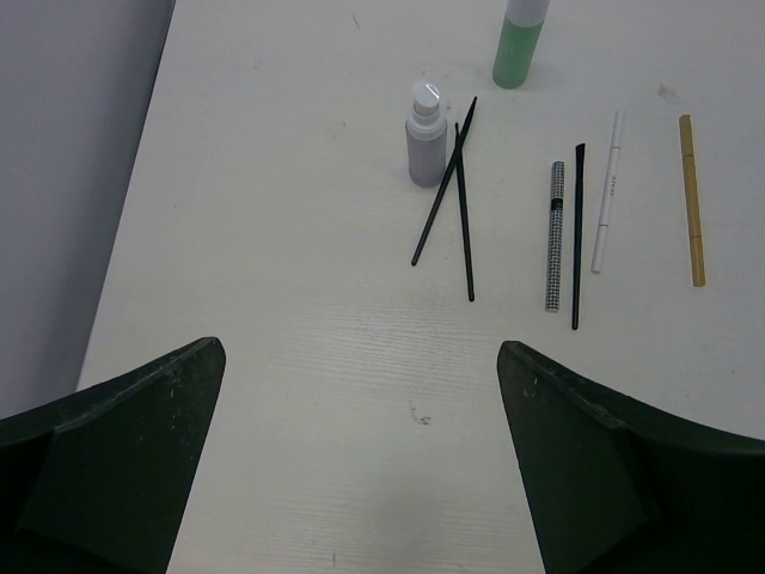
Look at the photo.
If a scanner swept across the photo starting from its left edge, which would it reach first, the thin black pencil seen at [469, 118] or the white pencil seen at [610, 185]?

the thin black pencil

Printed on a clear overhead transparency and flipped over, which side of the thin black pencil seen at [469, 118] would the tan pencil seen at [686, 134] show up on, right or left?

left

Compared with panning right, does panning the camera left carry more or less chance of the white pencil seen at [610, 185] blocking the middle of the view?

less

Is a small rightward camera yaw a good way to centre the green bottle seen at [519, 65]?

yes

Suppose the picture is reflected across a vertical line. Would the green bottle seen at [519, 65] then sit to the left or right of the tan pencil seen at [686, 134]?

right

